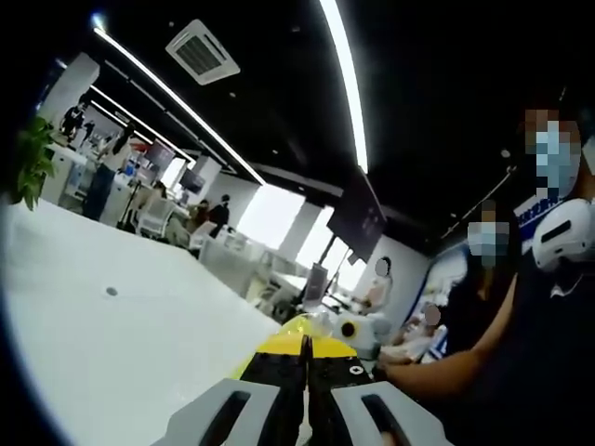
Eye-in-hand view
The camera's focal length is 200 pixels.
the point at (178, 172) range from camera: 16.8 ft
the point at (295, 151) distance from lens: 11.8 ft
dark flat hanging monitor visible: yes
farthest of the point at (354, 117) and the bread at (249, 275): not found
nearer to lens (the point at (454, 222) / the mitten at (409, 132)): no mitten visible
